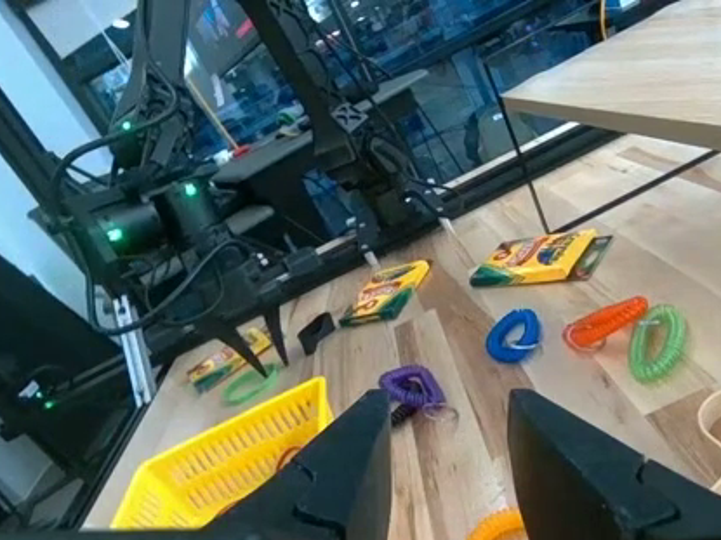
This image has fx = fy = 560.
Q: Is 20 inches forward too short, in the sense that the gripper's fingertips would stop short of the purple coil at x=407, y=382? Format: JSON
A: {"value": false}
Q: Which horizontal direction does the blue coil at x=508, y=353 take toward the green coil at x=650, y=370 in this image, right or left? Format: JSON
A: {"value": "right"}
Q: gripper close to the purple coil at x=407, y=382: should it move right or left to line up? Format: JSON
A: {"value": "left"}
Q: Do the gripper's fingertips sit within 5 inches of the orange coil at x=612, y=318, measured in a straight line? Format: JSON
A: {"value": false}
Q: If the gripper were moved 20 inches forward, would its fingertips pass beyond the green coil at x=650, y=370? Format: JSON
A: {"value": true}
